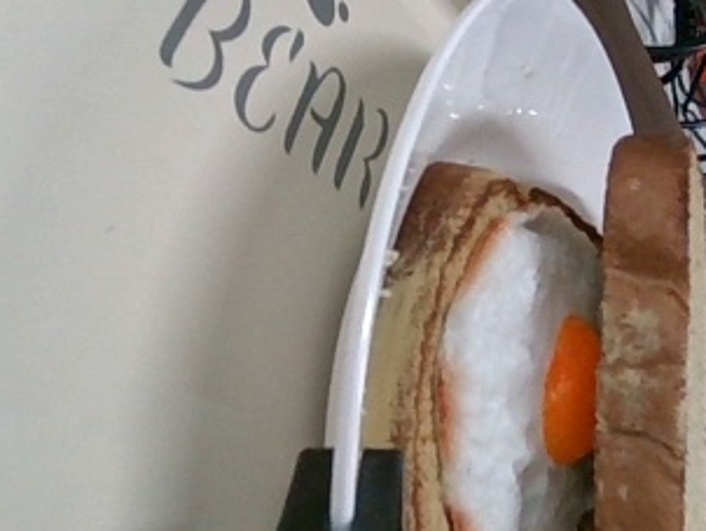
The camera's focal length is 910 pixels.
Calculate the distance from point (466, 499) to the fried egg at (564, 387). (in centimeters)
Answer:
3.4 cm
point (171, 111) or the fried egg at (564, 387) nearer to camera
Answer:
Point (171, 111)
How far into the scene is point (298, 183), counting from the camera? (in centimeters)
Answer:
20.3 cm
